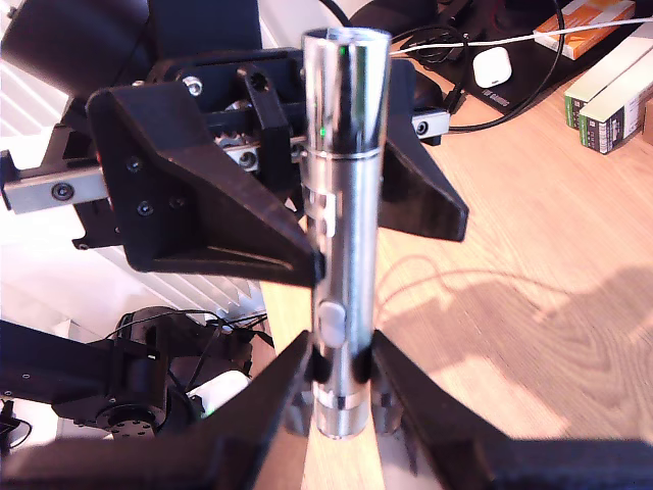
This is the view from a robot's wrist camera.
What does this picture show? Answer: It shows black robotic grippers around a shiny metal cylinder above a light wooden surface.
What distance is the metallic laser pointer at pixel (346, 236) from the camera at? Answer: ~0.100 metres
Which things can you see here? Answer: I can see a silver cylinder, black robotic grippers, cables, a few boxes, a small white object and a wooden surface.
How much larger is the depth of the point at (213, 322) than that of the point at (399, 208)? Answer: ~1.371 metres
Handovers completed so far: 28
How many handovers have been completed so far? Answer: 28 handovers have been completed so far.
Along the viewing direction, how far away is the point at (500, 302)? Answer: ~0.463 metres
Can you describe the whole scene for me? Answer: A shiny silver cylinder with a button on its side is held upright between black robotic gripper fingers, with another black gripper reaching in from the bottom of the view. Behind it is a light wooden surface with cables, a small white object and some boxes near the top right. More black robotic parts are visible on the left against a white background.
